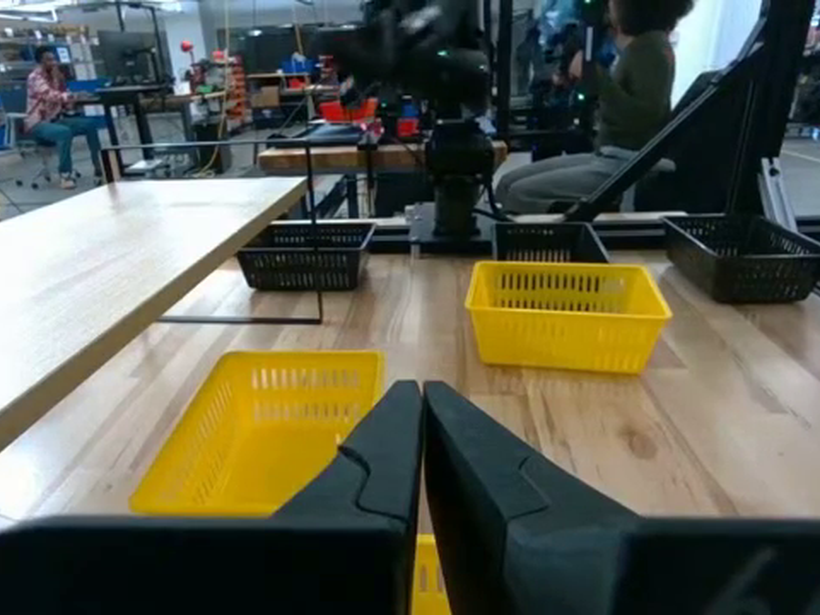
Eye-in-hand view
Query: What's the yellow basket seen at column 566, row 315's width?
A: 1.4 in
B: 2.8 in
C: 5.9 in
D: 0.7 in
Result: C
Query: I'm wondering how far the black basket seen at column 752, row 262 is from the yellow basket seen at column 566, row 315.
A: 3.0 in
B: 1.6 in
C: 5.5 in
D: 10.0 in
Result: D
